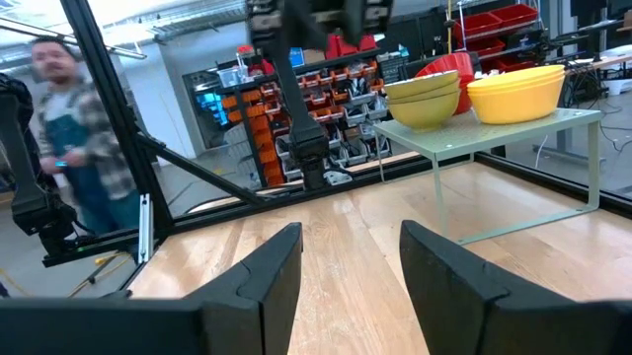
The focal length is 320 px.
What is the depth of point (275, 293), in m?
0.067
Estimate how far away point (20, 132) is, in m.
0.654
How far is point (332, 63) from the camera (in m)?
2.160
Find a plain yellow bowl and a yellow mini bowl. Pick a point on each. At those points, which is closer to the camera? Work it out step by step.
Plain yellow bowl: pixel (422, 114), depth ≈ 48.6 cm
Yellow mini bowl: pixel (520, 105), depth ≈ 40.1 cm
Comparison: 40.1 < 48.6
Closer to the camera: yellow mini bowl
